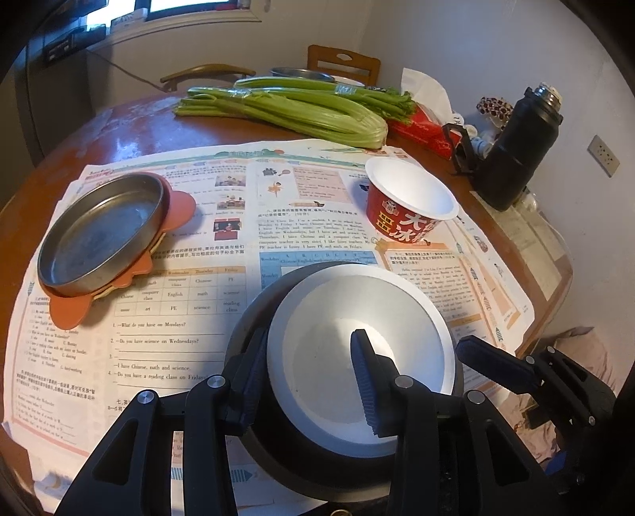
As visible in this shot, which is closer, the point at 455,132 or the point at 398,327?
the point at 398,327

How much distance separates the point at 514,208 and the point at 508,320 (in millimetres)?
382

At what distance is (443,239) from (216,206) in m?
0.261

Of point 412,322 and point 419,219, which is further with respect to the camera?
point 419,219

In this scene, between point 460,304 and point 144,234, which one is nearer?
point 144,234

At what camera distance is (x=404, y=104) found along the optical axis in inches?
13.01

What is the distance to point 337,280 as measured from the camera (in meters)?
0.146

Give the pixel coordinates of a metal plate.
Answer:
(99, 234)

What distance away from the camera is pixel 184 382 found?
134 mm

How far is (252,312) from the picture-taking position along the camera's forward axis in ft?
0.424

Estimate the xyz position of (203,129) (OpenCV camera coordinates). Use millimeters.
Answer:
(-182, -235, 327)

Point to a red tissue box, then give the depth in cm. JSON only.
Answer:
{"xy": [421, 127], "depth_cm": 41.7}

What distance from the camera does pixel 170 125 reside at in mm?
327

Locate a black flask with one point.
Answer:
(516, 151)

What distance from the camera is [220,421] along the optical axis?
64 millimetres

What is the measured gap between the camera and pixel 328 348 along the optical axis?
14.9 cm

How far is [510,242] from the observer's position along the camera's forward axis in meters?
0.328

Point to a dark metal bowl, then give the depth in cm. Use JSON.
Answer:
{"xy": [318, 472], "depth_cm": 8.5}

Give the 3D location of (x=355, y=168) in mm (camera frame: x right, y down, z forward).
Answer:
(58, -145, 318)

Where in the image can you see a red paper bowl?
(409, 203)

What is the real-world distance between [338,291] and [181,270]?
126 millimetres

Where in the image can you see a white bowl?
[345,359]

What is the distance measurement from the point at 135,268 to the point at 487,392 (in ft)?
1.034
